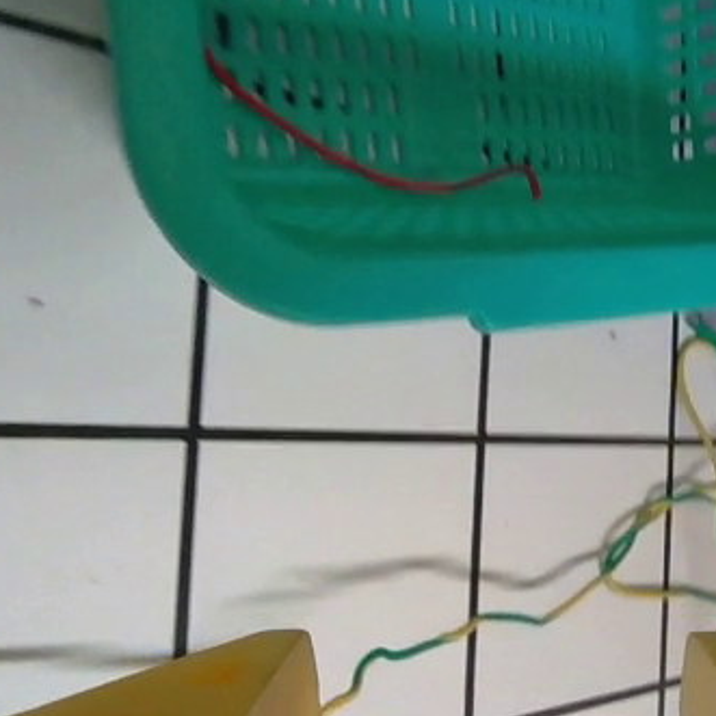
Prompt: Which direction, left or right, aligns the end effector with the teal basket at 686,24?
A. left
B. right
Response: B. right

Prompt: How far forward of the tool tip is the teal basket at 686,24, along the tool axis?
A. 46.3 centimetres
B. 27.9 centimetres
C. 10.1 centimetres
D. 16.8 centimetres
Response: B. 27.9 centimetres

